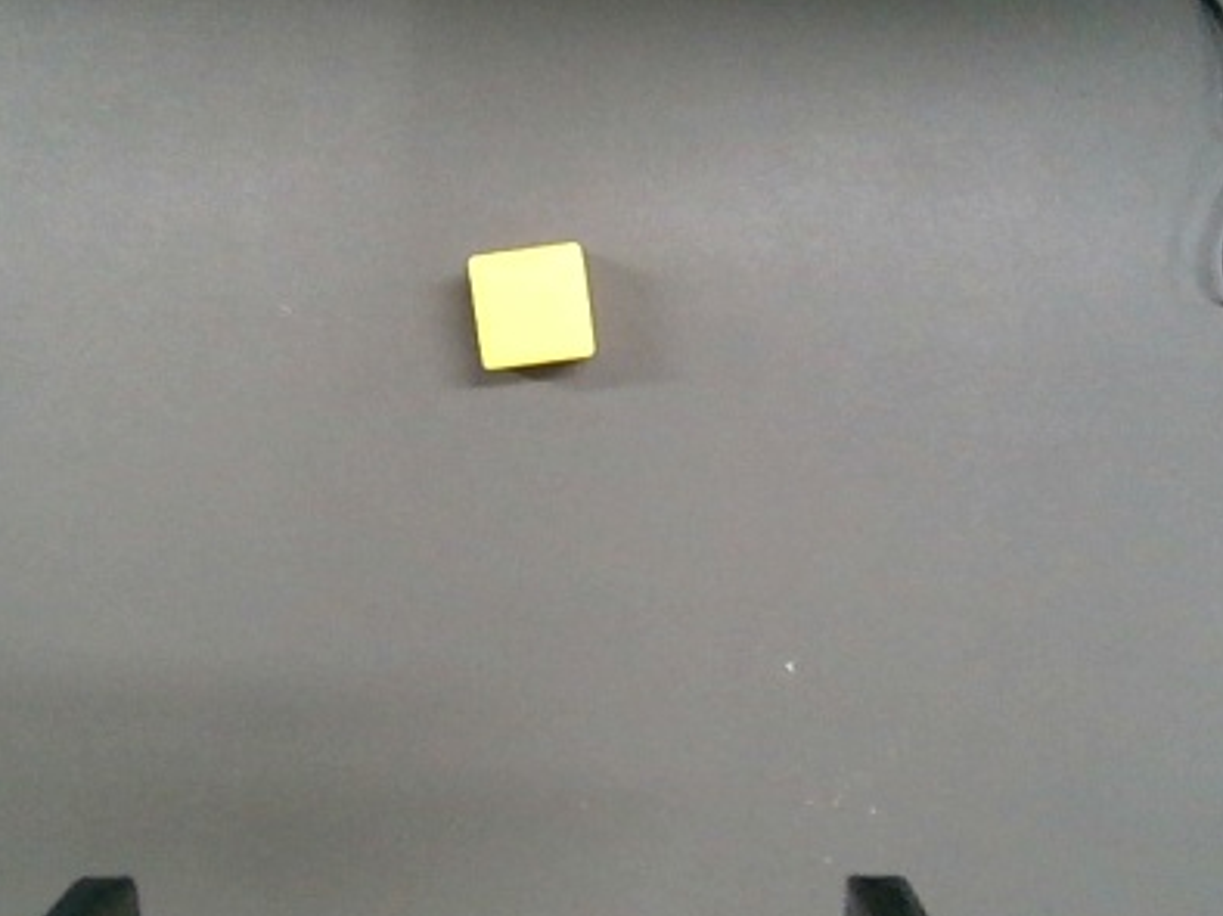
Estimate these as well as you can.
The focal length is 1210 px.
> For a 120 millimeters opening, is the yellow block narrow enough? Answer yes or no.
Yes.
